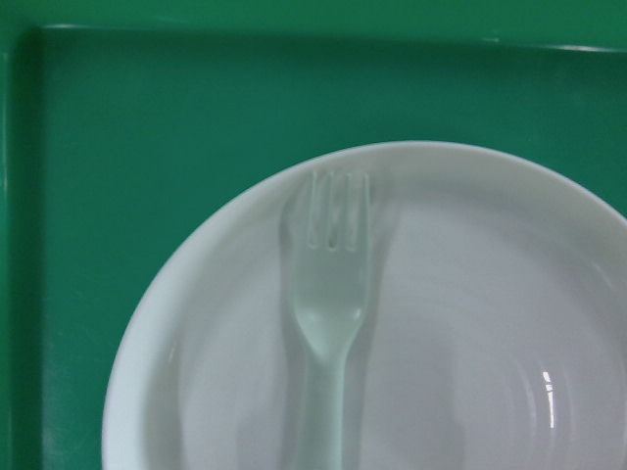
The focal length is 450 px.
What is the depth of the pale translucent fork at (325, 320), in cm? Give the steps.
Real size ~ 2.3 cm
Endpoints: (295, 320), (362, 322)
Apparent size = sqrt((362 - 295)**2 + (322 - 320)**2) = 67 px
Distance = focal length * real size / apparent size = 450 * 2.3 / 67 = 15.4 cm
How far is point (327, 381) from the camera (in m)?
0.152
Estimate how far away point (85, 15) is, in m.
0.145
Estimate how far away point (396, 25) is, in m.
0.146
